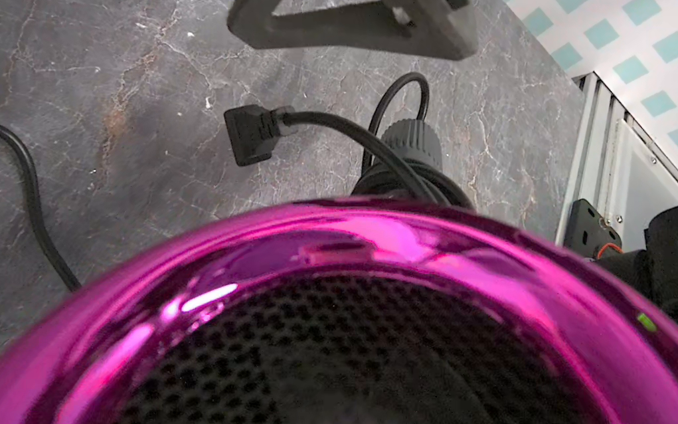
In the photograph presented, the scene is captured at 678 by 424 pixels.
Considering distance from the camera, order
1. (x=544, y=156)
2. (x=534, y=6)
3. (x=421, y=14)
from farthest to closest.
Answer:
(x=534, y=6)
(x=544, y=156)
(x=421, y=14)

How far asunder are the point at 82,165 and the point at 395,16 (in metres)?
0.186

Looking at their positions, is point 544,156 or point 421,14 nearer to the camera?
point 421,14

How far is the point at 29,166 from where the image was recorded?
0.219 metres

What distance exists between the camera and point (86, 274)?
0.224 m

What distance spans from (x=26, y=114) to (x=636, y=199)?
0.599 metres

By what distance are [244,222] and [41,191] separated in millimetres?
200

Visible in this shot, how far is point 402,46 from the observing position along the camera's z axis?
0.134 m

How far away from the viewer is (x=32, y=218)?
0.216m

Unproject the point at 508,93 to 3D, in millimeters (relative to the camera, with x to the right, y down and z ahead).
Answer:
(182, -120, 464)

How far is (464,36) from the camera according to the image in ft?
0.402

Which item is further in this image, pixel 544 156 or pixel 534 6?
pixel 534 6

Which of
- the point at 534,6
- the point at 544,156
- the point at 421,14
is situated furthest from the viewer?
the point at 534,6

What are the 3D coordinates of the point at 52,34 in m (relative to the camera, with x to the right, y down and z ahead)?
(-0.159, -0.093, 0.246)

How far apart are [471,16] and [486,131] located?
12.64 inches

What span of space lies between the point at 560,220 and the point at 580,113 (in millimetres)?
165

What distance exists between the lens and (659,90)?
1.820 ft

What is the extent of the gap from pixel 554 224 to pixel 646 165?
9.28 inches

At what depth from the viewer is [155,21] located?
10.98 inches

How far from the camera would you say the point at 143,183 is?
0.817 ft

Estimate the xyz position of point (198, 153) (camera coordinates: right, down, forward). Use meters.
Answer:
(-0.084, -0.034, 0.270)

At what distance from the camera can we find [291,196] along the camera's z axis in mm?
292
